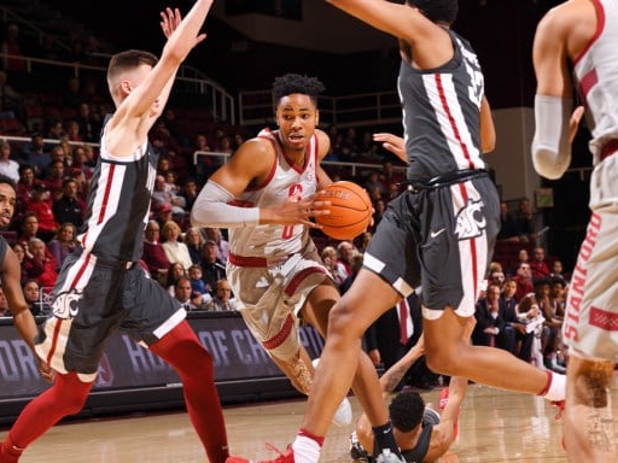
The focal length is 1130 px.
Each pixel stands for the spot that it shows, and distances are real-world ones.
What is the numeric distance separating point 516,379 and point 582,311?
161 cm

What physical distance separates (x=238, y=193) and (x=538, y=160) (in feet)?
7.76

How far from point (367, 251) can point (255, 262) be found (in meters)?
1.34

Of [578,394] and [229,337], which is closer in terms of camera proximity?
[578,394]

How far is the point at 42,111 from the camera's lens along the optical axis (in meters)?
18.1

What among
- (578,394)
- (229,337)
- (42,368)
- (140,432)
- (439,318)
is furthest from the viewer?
(229,337)

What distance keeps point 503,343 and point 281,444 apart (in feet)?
23.7

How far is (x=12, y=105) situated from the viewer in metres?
17.7

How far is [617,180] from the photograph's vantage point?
3730mm

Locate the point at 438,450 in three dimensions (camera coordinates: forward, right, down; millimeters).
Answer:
(6225, 717, 1210)

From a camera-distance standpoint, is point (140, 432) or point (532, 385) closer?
point (532, 385)

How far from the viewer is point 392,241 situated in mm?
5111

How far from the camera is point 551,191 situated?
23943 millimetres

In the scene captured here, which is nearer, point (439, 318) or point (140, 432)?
point (439, 318)

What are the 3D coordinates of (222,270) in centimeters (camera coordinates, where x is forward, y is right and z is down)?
(1366, -105, 48)

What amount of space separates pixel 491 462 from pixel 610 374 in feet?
8.15

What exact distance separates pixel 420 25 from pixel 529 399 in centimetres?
657

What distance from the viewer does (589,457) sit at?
3.85 meters

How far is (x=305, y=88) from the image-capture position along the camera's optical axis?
6.14 metres

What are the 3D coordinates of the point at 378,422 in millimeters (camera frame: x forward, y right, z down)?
(5661, 349, 962)

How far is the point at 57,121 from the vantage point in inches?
678

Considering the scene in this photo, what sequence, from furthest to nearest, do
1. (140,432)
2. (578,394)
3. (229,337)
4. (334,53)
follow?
(334,53) → (229,337) → (140,432) → (578,394)

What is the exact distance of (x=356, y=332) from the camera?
5.01 m
